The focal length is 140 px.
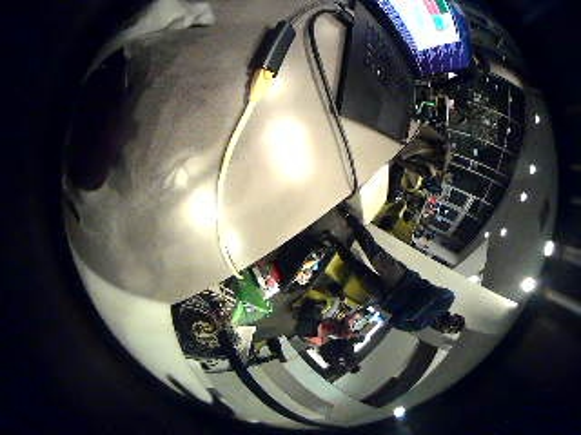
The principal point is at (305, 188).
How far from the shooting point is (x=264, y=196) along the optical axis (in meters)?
0.161

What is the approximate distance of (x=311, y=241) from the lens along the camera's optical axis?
114.5 cm

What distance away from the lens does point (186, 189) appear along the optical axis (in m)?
0.103

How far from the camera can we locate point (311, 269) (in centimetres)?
118.0

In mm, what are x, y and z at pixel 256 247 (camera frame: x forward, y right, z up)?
(178, -75, -96)

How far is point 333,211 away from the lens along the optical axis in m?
1.452

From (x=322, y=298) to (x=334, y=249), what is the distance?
54.89 inches

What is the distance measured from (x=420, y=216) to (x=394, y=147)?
105.27 inches

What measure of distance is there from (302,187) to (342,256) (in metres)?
1.293

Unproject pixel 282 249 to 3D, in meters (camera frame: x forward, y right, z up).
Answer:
(1.160, -0.242, -0.626)

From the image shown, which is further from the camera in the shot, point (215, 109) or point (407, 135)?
point (407, 135)

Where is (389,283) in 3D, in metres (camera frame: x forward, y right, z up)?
(0.767, 0.610, -0.773)

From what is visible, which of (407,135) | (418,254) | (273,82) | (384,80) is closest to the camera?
(273,82)

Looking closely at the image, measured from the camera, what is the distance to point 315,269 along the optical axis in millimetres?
1178

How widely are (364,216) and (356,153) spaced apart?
1172mm

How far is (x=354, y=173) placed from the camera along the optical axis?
23.6 cm

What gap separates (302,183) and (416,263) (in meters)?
2.134

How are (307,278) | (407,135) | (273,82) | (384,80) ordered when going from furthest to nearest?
(307,278)
(407,135)
(384,80)
(273,82)

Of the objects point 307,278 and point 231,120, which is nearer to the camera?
point 231,120

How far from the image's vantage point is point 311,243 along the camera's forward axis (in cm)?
112.9

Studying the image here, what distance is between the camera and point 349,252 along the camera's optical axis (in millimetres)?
1198

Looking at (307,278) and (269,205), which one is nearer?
(269,205)

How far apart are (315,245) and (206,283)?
1.020m
